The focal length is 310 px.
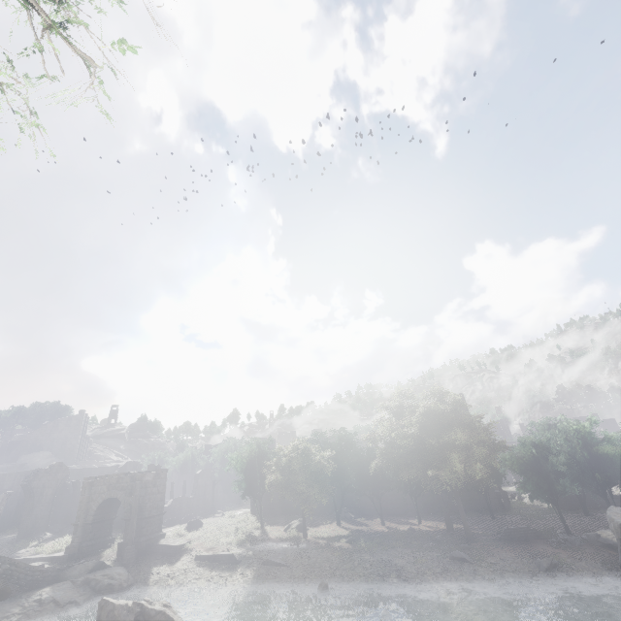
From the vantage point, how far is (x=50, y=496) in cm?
3675

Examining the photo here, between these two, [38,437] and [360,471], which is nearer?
[360,471]

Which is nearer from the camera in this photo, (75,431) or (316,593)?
(316,593)

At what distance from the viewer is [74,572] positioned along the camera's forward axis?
21.8 metres

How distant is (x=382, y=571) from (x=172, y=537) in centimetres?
2101

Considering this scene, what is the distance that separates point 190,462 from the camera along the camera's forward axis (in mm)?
73500

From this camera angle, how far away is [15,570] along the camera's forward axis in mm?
19078

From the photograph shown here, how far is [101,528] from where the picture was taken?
29.3 m

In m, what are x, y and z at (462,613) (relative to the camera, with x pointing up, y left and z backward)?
(-16.68, -8.35, -17.08)

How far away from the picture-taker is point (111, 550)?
27781mm

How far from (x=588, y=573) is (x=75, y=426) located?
97.6 metres

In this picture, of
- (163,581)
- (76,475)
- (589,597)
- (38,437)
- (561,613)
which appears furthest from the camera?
(38,437)

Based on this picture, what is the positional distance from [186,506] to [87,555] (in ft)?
65.6

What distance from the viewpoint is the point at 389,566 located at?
2206 centimetres

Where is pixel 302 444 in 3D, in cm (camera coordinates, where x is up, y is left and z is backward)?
(-1303, 80, -3011)

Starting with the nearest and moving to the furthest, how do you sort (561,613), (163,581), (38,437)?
(561,613) < (163,581) < (38,437)

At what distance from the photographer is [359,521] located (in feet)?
114

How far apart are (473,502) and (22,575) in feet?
141

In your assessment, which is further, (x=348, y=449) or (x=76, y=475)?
(x=76, y=475)

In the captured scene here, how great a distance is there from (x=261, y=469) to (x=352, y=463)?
1024 centimetres

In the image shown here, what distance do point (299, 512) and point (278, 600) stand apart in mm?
21269

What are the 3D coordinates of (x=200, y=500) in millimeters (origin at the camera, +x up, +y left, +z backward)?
(-30375, 17635, -49719)

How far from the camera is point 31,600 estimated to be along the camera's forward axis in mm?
18734
